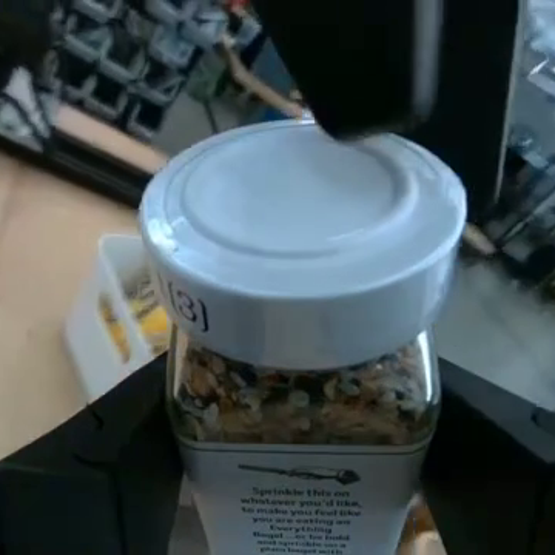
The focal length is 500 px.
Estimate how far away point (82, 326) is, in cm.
35.4
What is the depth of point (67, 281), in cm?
42.6
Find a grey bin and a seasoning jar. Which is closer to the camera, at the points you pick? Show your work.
Grey bin: at (170, 48), depth ~ 202.5 cm
Seasoning jar: at (304, 224), depth ~ 6.7 cm
Depths: 6.7 < 202.5
Closer to the camera: seasoning jar
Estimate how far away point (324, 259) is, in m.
0.063
